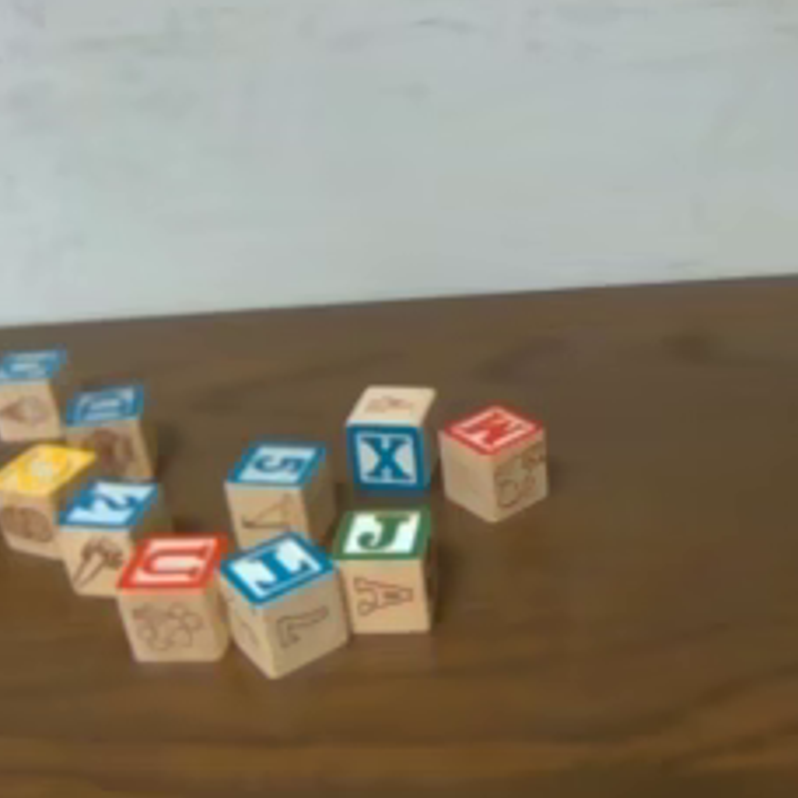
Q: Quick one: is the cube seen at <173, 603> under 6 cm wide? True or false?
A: True
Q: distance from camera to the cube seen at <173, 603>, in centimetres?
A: Approx. 36.1 cm
